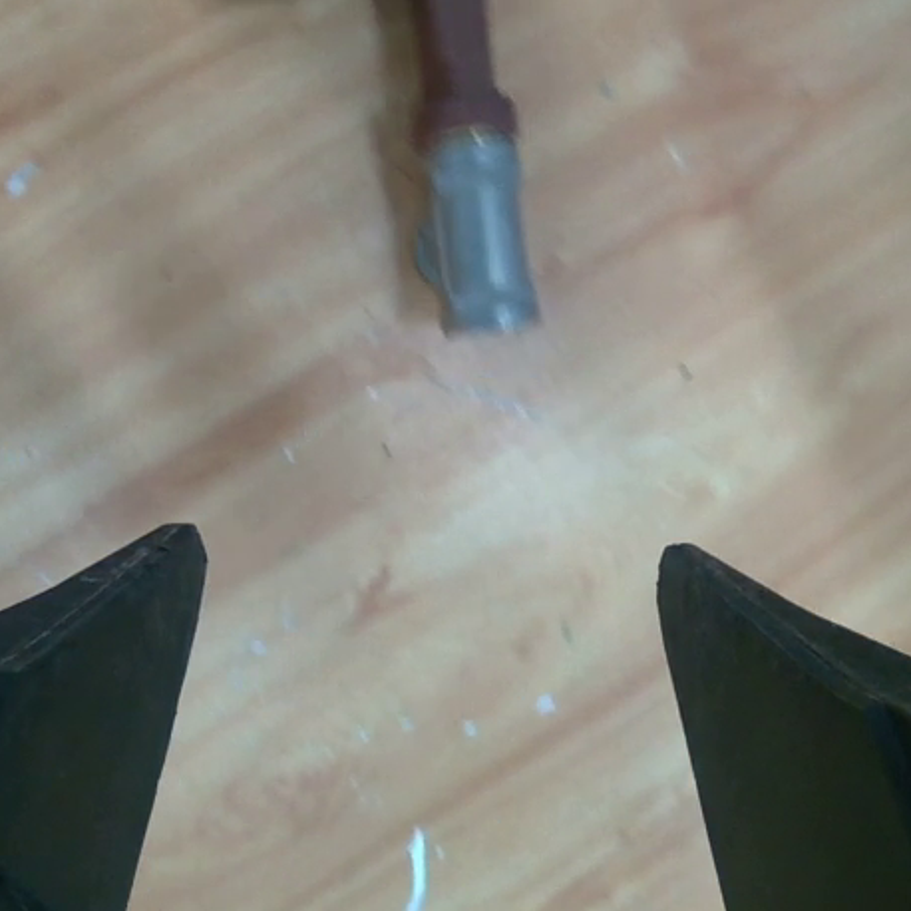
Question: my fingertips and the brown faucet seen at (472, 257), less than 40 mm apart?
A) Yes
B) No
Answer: B)

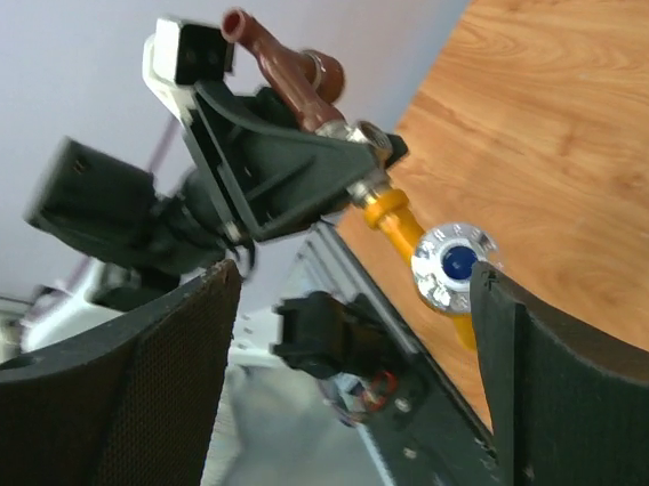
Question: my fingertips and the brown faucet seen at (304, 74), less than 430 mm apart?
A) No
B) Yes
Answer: B)

